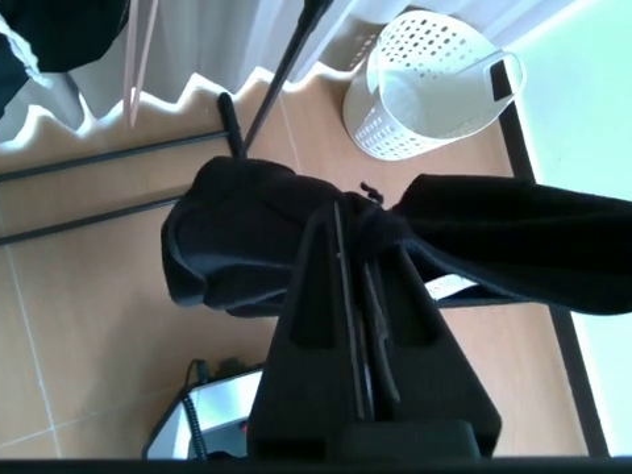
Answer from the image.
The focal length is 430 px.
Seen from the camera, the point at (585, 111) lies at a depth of 4.4 ft.
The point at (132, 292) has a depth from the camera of 3.9 ft.
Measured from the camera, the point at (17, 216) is 3.7 ft away.
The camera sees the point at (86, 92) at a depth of 3.3 ft.
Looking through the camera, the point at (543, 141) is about 4.9 ft away.
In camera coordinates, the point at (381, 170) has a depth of 4.9 ft.
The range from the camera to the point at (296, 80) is 4.5 ft.
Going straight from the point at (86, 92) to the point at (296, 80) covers 2.0 ft.
